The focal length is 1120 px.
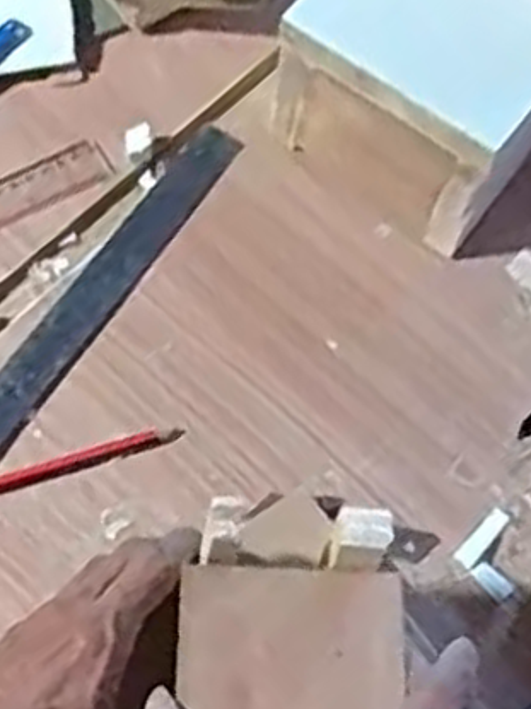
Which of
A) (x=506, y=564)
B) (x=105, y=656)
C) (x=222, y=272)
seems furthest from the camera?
(x=222, y=272)

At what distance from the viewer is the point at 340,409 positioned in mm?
605

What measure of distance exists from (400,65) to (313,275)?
0.381ft

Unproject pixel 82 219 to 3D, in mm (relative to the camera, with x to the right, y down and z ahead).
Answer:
(-104, -76, 644)

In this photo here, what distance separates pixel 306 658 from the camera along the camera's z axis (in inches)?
16.56

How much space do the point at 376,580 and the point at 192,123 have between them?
13.28 inches

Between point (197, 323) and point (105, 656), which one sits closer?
point (105, 656)

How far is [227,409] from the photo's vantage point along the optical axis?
0.595m

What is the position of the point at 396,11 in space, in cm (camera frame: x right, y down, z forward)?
(6.4, -17.0, 60.5)

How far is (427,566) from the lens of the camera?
1.863 ft

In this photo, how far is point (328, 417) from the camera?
60.1cm

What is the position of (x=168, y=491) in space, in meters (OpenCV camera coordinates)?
(-0.050, 0.070, 0.572)

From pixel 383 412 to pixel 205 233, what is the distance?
142mm

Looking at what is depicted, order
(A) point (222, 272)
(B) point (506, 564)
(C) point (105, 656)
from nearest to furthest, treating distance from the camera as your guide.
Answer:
1. (C) point (105, 656)
2. (B) point (506, 564)
3. (A) point (222, 272)

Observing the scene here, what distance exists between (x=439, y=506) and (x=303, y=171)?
0.210 m

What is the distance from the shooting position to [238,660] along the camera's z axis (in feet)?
1.365

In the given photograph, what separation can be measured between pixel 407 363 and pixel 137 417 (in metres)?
0.150

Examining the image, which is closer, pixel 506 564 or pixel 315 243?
pixel 506 564

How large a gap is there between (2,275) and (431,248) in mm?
240

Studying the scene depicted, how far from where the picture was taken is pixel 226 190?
657mm

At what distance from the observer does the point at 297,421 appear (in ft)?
1.959

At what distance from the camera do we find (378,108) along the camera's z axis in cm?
60.4
